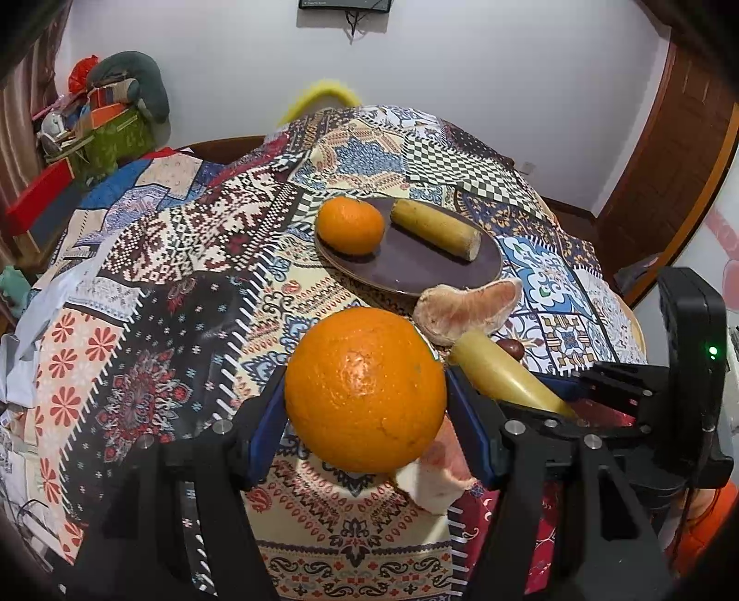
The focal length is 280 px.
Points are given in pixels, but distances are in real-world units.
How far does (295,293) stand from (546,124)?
6.052 feet

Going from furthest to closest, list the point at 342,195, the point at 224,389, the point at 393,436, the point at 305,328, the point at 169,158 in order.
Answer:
1. the point at 169,158
2. the point at 342,195
3. the point at 305,328
4. the point at 224,389
5. the point at 393,436

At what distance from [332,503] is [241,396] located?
0.084 m

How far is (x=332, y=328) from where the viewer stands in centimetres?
9.9

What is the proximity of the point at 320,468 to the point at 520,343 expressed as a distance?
0.174 meters

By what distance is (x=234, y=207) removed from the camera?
0.905 ft

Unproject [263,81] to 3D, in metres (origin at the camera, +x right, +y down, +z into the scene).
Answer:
(-0.520, -1.053, 1.007)

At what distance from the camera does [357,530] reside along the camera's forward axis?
115 millimetres

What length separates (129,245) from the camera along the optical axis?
241 mm

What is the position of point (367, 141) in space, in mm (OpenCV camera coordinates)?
(-4, -290, 472)

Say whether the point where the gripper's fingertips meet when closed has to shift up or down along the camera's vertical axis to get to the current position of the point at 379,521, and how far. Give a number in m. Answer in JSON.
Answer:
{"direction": "down", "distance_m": 0.087}

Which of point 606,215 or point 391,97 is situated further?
point 606,215

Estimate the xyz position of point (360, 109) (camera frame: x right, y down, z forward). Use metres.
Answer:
(-0.021, -0.428, 0.543)

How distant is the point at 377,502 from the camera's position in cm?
12.8

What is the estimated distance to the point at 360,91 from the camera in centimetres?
112.9

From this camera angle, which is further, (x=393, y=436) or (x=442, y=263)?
(x=442, y=263)

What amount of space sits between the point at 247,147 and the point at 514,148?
1496 mm

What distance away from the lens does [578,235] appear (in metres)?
1.612

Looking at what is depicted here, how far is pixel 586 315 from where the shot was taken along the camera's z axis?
0.264 m

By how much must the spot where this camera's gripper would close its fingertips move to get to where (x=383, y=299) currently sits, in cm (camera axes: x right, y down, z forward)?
(1.1, -3.4, 11.1)

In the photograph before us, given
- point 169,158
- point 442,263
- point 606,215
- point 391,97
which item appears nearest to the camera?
point 442,263

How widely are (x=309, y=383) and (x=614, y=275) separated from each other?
2139 mm

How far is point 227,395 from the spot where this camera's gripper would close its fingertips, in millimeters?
96

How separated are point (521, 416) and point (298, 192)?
34.8 centimetres

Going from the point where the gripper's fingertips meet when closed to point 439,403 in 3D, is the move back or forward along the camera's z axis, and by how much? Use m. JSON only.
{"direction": "back", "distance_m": 0.035}

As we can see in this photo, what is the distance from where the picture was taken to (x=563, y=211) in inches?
70.33
